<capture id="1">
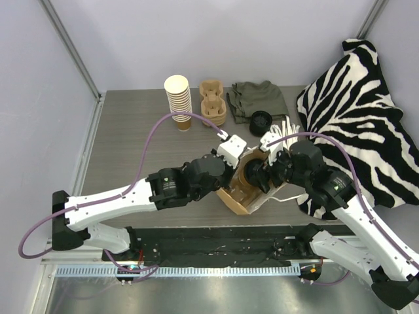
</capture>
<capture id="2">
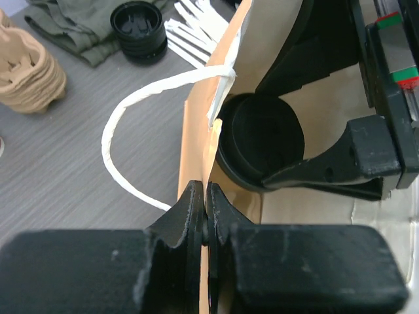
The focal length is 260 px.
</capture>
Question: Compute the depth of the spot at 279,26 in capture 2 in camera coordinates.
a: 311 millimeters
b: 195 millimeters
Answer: b: 195 millimeters

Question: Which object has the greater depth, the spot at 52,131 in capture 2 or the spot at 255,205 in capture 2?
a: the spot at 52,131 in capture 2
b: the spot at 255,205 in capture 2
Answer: a: the spot at 52,131 in capture 2

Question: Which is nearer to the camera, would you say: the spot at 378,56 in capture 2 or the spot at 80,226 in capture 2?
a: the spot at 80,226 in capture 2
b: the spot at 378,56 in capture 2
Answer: b: the spot at 378,56 in capture 2

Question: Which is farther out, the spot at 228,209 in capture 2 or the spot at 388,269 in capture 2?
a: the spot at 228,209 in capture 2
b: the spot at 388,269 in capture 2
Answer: a: the spot at 228,209 in capture 2

